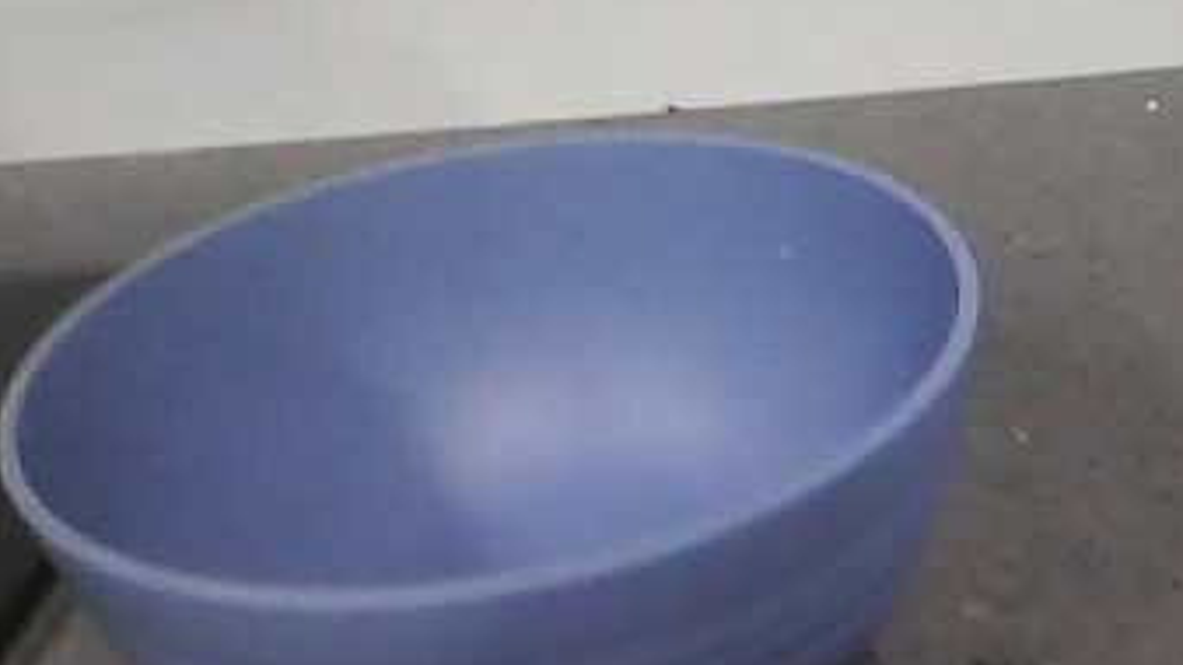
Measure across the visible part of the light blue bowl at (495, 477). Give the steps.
Real span ≈ 12.0 cm
Edges: (54, 558), (959, 407)
Apparent span = √((959 − 54)² + (558 − 407)²) = 918 px
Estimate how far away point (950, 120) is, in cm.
51.0
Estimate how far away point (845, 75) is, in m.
0.552
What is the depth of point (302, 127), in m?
0.562
